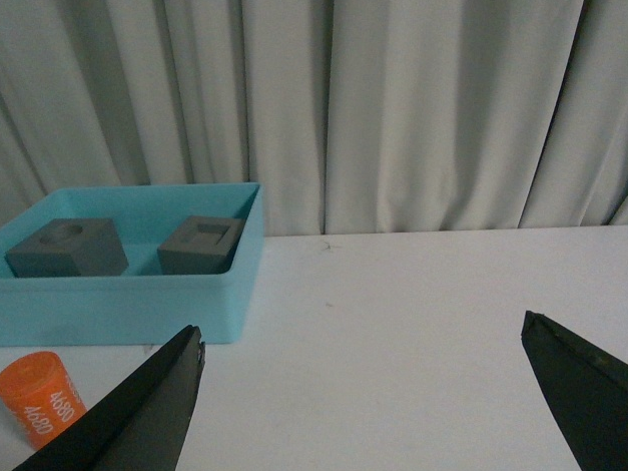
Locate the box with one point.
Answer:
(122, 304)

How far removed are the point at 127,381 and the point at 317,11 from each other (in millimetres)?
529

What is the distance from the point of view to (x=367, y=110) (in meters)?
0.55

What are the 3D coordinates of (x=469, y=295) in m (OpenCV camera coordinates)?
(0.205, 0.079, 0.524)

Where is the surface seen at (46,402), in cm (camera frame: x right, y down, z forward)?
(-22.1, 13.8, 32.4)

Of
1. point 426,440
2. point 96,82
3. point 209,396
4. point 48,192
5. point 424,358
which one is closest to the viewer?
point 426,440

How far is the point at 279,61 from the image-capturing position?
52.0 centimetres

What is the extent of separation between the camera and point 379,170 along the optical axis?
595mm

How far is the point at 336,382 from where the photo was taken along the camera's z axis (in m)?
0.41

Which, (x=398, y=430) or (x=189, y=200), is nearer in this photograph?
(x=398, y=430)

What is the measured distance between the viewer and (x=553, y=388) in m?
0.09

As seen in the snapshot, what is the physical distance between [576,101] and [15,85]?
2.466 ft

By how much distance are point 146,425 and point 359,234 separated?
0.60 metres

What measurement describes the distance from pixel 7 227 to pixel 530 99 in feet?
2.35

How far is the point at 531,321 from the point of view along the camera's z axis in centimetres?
10.2

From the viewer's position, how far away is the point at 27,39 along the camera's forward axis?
49.8cm

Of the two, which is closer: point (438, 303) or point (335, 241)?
point (438, 303)

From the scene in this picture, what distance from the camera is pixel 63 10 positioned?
499 millimetres
